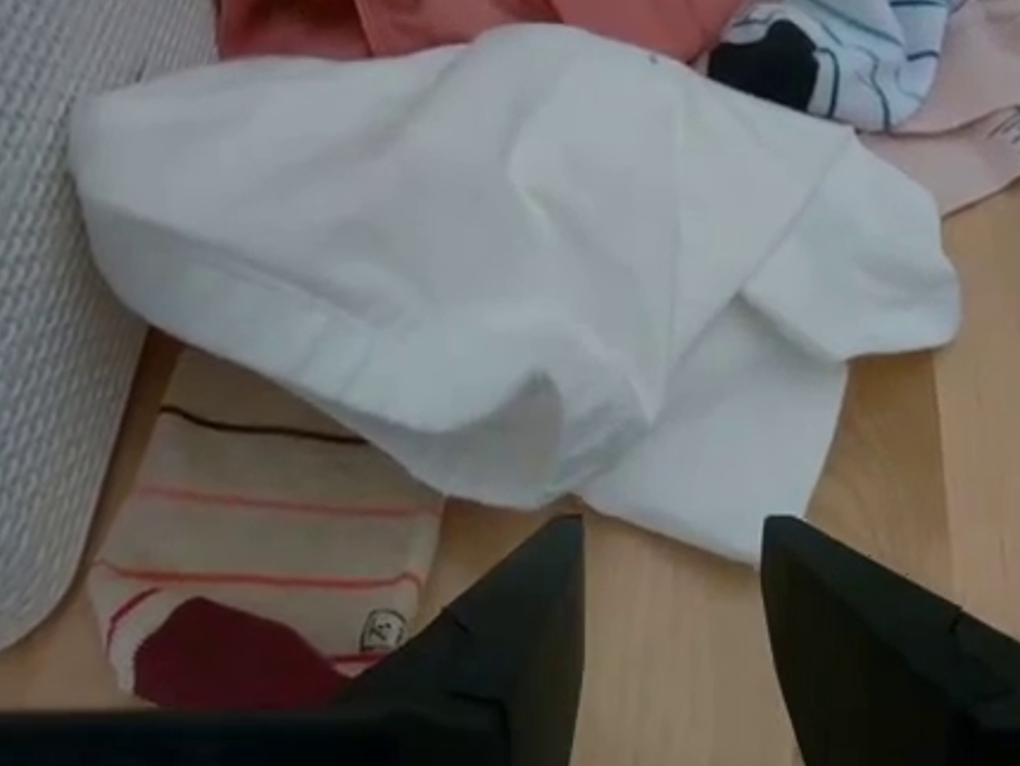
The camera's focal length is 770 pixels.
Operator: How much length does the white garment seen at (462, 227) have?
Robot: 202 mm
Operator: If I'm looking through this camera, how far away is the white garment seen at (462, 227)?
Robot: 177 mm
